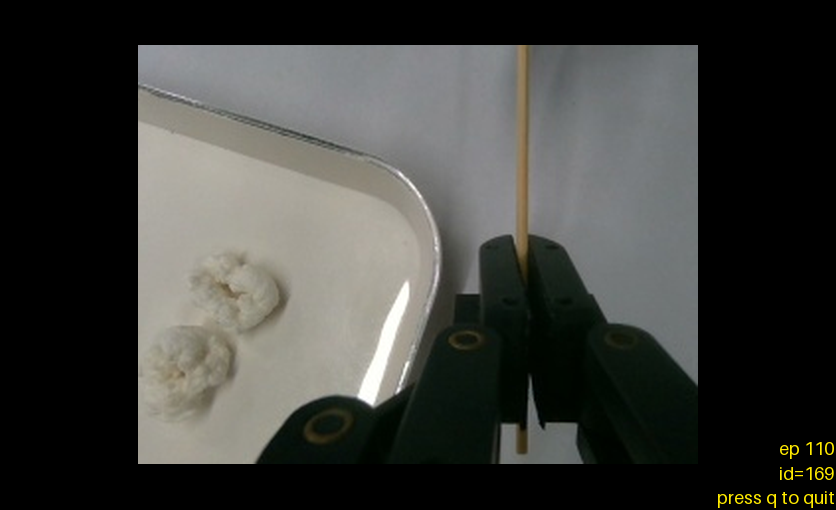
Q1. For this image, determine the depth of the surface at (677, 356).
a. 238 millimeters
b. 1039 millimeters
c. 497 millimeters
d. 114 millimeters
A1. d

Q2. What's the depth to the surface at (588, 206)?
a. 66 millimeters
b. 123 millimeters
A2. b

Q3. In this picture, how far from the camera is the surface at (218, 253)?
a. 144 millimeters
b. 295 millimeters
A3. a

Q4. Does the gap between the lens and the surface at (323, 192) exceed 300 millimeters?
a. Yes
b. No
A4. b

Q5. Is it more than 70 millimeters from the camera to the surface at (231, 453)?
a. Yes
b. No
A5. a

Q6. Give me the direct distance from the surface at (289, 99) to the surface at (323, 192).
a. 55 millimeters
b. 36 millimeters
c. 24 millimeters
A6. b

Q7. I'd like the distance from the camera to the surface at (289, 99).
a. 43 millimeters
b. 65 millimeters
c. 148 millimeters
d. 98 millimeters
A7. c

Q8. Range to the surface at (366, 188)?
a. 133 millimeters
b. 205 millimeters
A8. a

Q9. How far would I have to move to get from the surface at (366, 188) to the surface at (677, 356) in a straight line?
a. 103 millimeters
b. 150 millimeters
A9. a

